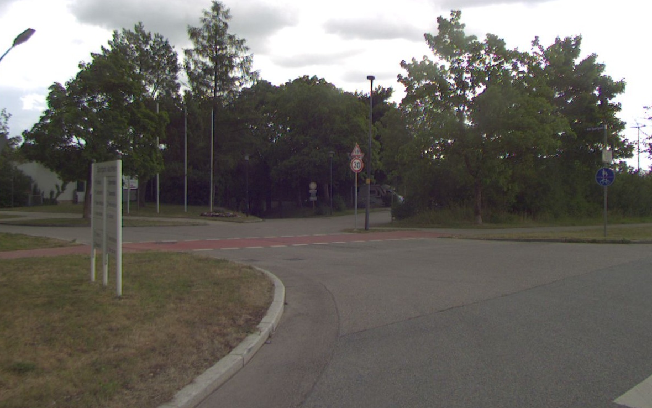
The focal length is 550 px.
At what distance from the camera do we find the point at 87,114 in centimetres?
2485

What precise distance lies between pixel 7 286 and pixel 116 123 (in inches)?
774

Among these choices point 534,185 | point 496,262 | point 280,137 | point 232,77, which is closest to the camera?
point 496,262

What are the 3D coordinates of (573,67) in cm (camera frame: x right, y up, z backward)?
(1354, 727, -3116)

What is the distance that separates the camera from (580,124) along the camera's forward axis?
3029 cm

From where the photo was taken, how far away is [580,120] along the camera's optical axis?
31.7 metres

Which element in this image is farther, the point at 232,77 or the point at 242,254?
the point at 232,77

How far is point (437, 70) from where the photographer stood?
2617 cm

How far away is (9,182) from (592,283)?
45203mm

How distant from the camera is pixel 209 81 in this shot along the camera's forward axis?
40.7 meters

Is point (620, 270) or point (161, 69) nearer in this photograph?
point (620, 270)

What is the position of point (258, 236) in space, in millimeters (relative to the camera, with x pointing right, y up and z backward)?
(-2351, -1069, -18769)

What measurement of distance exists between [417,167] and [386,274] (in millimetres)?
19889

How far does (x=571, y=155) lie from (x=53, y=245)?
2808 cm

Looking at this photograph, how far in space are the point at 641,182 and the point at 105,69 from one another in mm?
31404

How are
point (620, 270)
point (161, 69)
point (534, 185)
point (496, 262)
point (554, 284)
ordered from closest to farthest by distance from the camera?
point (554, 284), point (620, 270), point (496, 262), point (534, 185), point (161, 69)

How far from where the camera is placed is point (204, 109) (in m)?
43.9

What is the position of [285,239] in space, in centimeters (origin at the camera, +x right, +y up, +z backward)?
(-130, -107, -1756)

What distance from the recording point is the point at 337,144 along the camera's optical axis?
1941 inches

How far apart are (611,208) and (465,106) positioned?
1252 centimetres

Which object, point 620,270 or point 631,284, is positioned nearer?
point 631,284

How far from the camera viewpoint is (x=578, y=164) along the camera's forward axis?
30878 mm

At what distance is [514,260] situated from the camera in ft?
38.6
